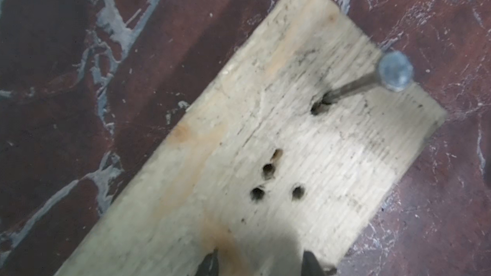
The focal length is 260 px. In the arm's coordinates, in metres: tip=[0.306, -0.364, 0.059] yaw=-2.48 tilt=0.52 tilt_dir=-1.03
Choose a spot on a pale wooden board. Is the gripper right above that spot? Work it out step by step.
Pale wooden board: at (185, 209)
Going straight down, the gripper lands at: (258, 256)
Error right in the picture ≈ -0.027 m
Error up in the picture ≈ 0.017 m
Picture right, in the arm's axes = (cos(yaw), sin(yaw)) = (cos(-2.48), sin(-2.48)) = (-0.789, -0.614)
Picture up, in the arm's axes = (-sin(yaw), cos(yaw)) = (0.614, -0.789)
Move = error right × picture right + error up × picture up = -0.027 × (-0.789, -0.614) + 0.017 × (0.614, -0.789) = (0.032, 0.003) m
Target = tip + move = (0.306, -0.364) + (0.032, 0.003) = (0.338, -0.361) m
Length of the move = √(0.032² + 0.003²) = 0.032 m
Lined up (within 0.02 m)? 0.032 ≥ 0.02, so no
